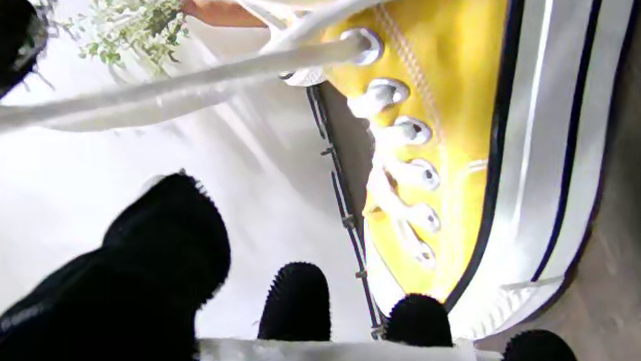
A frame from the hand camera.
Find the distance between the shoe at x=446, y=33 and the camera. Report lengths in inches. 5.2 in.
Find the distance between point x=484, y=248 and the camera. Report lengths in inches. 6.4 in.
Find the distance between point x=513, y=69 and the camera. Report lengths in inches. 5.2 in.
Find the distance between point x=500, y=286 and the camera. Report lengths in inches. 6.8 in.
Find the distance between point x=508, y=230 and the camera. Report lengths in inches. 6.2 in.
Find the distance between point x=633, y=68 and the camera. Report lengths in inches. 5.8 in.
